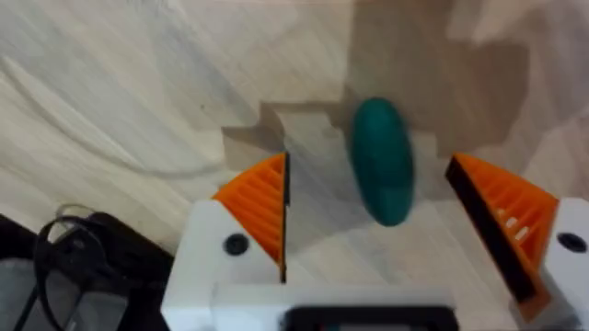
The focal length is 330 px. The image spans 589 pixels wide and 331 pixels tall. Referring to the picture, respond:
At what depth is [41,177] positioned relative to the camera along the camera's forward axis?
218 millimetres

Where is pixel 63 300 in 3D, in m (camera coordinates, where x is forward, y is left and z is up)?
(0.238, 0.162, -0.093)

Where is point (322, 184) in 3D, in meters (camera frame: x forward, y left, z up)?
(0.212, -0.019, -0.010)

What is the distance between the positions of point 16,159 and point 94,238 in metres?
0.07

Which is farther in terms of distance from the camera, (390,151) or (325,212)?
(325,212)

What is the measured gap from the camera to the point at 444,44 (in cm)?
16.3

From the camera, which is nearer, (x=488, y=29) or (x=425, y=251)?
(x=488, y=29)

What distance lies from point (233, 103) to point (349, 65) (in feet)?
0.21

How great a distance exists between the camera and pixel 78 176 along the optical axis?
216 millimetres

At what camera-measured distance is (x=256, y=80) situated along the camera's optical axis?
0.18 meters

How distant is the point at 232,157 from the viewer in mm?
204

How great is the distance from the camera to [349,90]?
0.18 metres

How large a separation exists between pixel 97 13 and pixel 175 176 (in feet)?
0.32

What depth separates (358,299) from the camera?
89 millimetres

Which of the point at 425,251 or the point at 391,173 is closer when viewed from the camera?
the point at 391,173

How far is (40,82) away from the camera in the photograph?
0.598 ft

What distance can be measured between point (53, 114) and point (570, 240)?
24.9cm
